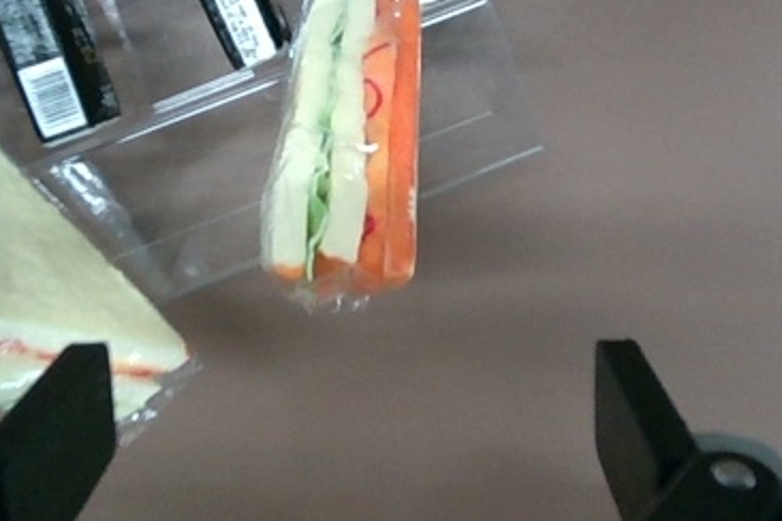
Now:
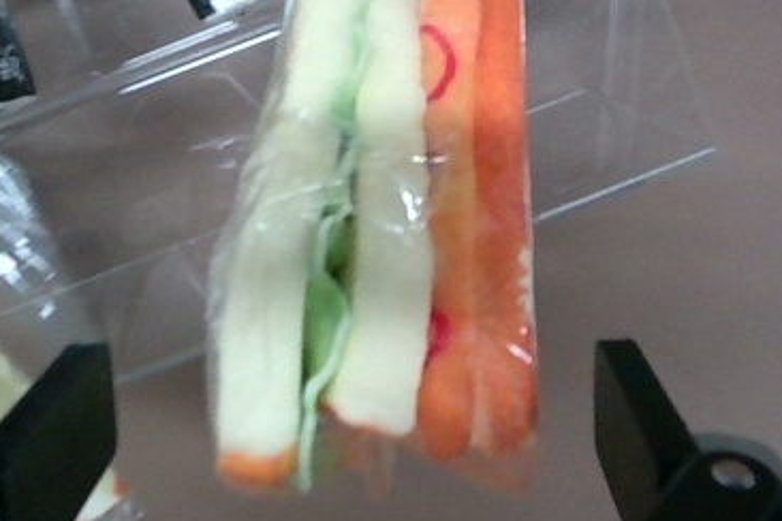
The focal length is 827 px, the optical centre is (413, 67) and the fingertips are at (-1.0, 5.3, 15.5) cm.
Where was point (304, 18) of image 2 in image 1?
[302, 75]
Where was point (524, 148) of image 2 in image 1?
[415, 140]
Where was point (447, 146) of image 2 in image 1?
[376, 139]
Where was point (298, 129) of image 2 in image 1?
[302, 131]
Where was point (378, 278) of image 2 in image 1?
[341, 199]
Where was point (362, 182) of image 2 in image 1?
[333, 156]
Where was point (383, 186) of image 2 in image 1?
[343, 158]
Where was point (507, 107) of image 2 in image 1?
[407, 119]
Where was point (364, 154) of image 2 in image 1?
[334, 143]
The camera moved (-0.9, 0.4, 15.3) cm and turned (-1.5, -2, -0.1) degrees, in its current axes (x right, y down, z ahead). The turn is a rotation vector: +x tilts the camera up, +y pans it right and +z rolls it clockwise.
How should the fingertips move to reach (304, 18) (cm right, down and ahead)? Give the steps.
Same point in image 1: (302, 75)
Lens distortion: small
Corrected for the turn = (302, 75) rotated by (1.5, 2, 0.1) degrees = (331, 53)
Disparity in y = 53 − 18 = 35 px
Pixels from centre = 53 − 67 = -14 px
Depth = (focal length × move down − pixels from centre × move ahead) ÷ disparity = (827 × 0.4 − (-14) × 15.3) ÷ 35 = (330.8 − (-214.2)) ÷ 35 = 545 ÷ 35 = 15.6 cm
Right of the camera = (x − centre x) × depth ÷ focal length = (304 − 413) × 15.6 ÷ 827 = -2.1 cm
Down from the camera = (y − centre y) × depth ÷ focal length = (18 − 67) × 15.6 ÷ 827 = -0.9 cm
Offset = (right, down, depth) − fingertips = (-2.1, -0.9, 15.6) − (-1.0, 5.3, 15.5) = (-1.1, -6.2, 0.1) cm
Is that point where the fingertips would close? no
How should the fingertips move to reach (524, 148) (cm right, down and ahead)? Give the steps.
Same point in image 1: (415, 140)
Lens distortion: small
Corrected for the turn = (415, 140) rotated by (1.5, 2, 0.1) degrees = (444, 118)
Disparity in x = 444 − 524 = -80 px
Pixels from centre = 444 − 413 = 31 px
Depth = (focal length × move right − pixels from centre × move ahead) ÷ disparity = (827 × (-0.9) − 31 × 15.3) ÷ (-80) = (-744.3 − 474.3) ÷ (-80) = -1218.6 ÷ (-80) = 15.2 cm
Right of the camera = (x − centre x) × depth ÷ focal length = (524 − 413) × 15.2 ÷ 827 = 2.0 cm
Down from the camera = (y − centre y) × depth ÷ focal length = (148 − 67) × 15.2 ÷ 827 = 1.5 cm
Offset = (right, down, depth) − fingertips = (2.0, 1.5, 15.2) − (-1.0, 5.3, 15.5) = (3.0, -3.8, -0.3) cm
Is that point where the fingertips would close? no
